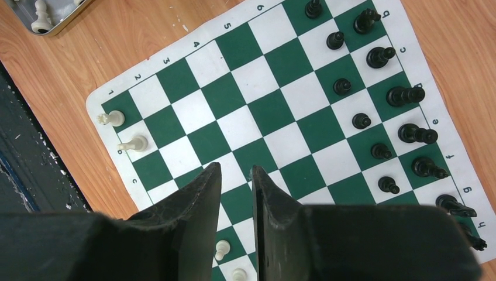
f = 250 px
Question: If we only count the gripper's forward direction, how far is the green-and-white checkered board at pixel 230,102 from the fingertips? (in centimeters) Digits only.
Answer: 11.5

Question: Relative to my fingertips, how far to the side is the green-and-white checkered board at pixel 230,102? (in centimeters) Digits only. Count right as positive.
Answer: -1.0

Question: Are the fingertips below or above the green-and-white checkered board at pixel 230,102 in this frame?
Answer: below

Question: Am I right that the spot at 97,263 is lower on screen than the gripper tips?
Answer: yes

